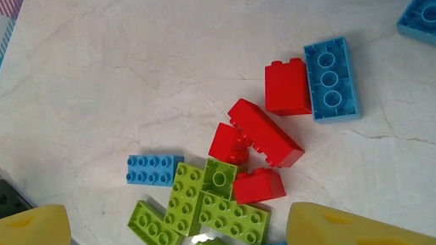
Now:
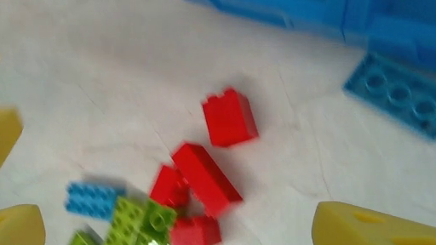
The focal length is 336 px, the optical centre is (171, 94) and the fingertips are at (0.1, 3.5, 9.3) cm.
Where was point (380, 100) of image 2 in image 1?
out of view
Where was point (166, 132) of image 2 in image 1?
[220, 99]
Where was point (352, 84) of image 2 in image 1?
[407, 20]
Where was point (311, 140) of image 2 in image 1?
[369, 84]
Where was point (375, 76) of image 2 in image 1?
[431, 9]
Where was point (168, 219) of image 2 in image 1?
[230, 176]
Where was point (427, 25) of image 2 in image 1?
out of view
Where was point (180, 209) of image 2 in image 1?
[241, 166]
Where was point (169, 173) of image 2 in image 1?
[227, 130]
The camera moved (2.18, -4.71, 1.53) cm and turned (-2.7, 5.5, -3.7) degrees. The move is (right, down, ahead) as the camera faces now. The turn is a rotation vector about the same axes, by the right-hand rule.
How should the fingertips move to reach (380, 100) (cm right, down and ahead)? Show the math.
Match in image 1: out of view, so can't triangulate
Depth by eye: about 22.4 cm
Right of the camera: about 14.1 cm
Down from the camera: about 0.4 cm
Offset = (right, down, depth) - fingertips = (14.1, 0.4, 22.4) - (0.1, 3.5, 9.3) = (14.0, -3.1, 13.1) cm
If I closed now, would that point be between the fingertips? no
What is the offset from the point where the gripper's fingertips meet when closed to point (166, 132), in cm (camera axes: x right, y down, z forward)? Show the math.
Match in image 1: (220, 99)
Lens distortion: small
Corrected for the turn = (220, 99) rotated by (2.7, -5.5, 3.7) degrees = (188, 85)
Disparity in y = 85 - 132 = -47 px
Pixels from centre = 85 - 94 = -9 px
Depth = (focal length * move down - pixels from centre * move ahead) / disparity = (336 * (-4.71) - (-9) * 1.53) / (-47) = (-1582.56 - (-13.77)) / (-47) = -1568.79 / (-47) = 33.4 cm
Right of the camera = (x - centre x) * depth / focal length = (166 - 171) * 33.4 / 336 = -0.5 cm
Down from the camera = (y - centre y) * depth / focal length = (132 - 94) * 33.4 / 336 = 3.8 cm
Offset = (right, down, depth) - fingertips = (-0.5, 3.8, 33.4) - (0.1, 3.5, 9.3) = (-0.6, 0.3, 24.1) cm
If I closed now, would that point be between the fingertips? no
